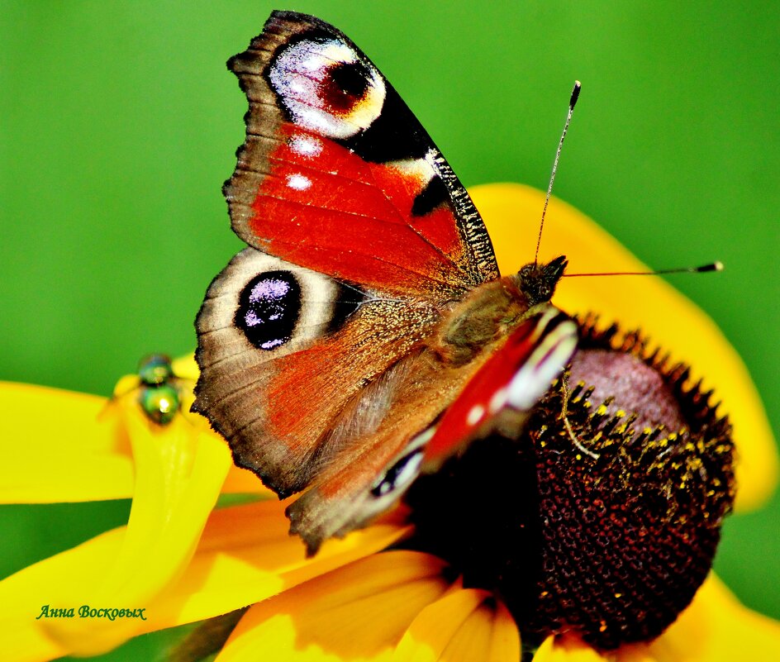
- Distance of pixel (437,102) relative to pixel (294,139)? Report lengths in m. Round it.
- The distance is about 0.05 metres.
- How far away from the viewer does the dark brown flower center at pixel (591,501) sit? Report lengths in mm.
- I'd estimate 130 millimetres.
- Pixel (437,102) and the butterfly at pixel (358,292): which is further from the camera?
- It would be pixel (437,102).
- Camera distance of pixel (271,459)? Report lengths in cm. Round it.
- It's about 12 centimetres away.
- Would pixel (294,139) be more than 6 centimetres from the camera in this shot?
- Yes.
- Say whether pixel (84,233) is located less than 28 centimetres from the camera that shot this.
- Yes.
